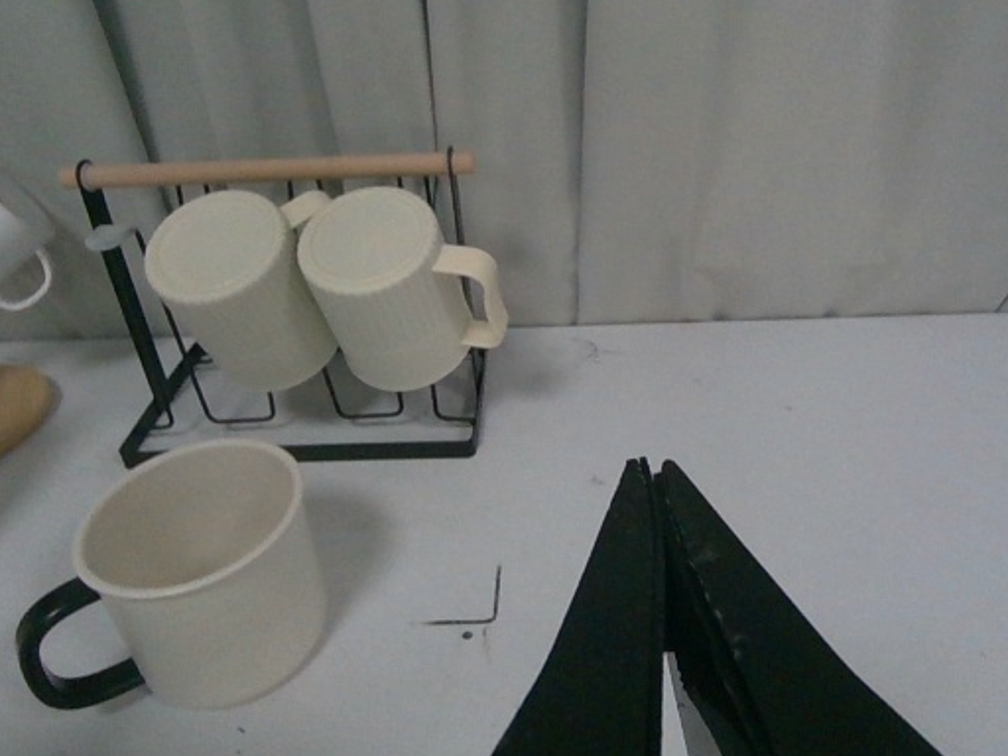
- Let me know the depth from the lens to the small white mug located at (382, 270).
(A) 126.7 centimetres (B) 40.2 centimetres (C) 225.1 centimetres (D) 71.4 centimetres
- B
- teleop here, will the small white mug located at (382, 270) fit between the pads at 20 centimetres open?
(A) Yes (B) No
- A
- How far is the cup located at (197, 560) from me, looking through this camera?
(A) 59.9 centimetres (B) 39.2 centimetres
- B
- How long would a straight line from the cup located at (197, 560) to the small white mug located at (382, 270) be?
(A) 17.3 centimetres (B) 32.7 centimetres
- A
